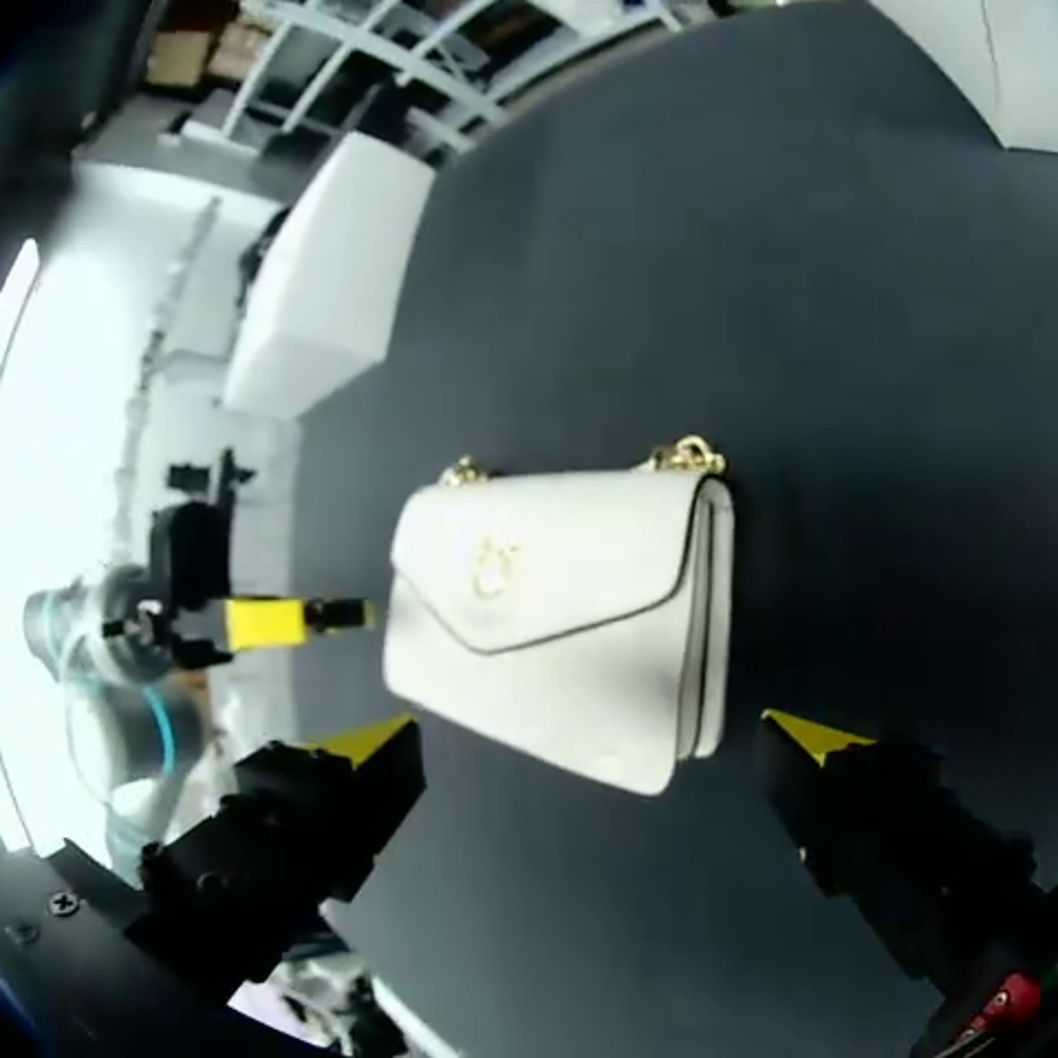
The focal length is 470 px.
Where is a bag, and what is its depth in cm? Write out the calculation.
Location: (565, 607)
Edge pixels: (552, 764), (564, 473)
Span in pixels = √((564 - 552)² + (764 - 473)²) = 291 px
True span ≈ 13.3 cm
Distance = focal length × true span / span in pixels = 470 × 13.3 / 291 = 21.5 cm
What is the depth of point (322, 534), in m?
0.522
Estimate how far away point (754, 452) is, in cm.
21.0
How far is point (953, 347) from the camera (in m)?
0.149
